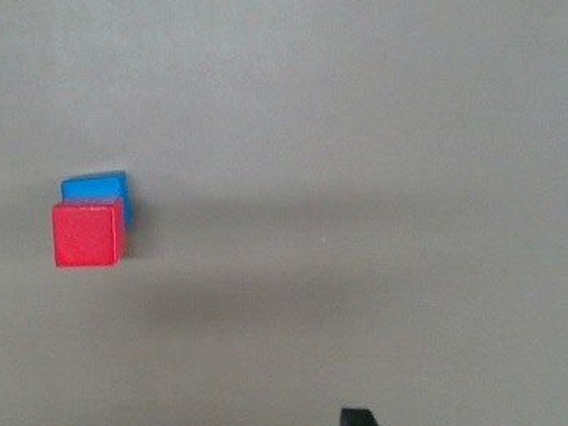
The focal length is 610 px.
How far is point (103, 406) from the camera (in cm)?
60.0
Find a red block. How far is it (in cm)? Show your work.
Position in the image: (89, 237)
Opposite edges: (88, 198), (88, 266)
Size in pixels = 266 - 198 = 68 px
Real size: about 5.3 cm
Distance = focal length * real size / size in pixels = 610 * 5.3 / 68 = 47.5 cm
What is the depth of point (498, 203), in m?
0.568
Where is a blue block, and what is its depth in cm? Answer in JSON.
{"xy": [106, 183], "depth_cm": 52.2}
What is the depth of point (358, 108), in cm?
55.5
